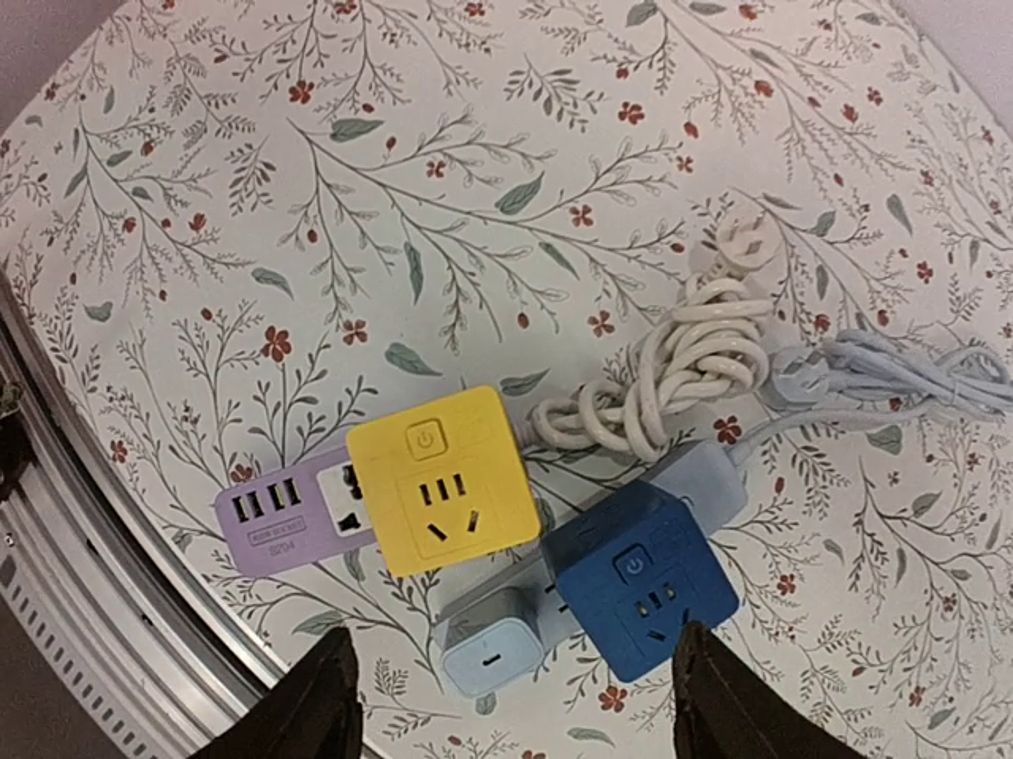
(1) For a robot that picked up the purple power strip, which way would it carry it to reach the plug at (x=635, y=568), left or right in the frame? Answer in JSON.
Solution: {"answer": "right"}
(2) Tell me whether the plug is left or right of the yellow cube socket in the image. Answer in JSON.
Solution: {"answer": "right"}
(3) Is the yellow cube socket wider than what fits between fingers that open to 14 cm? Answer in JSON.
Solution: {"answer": false}
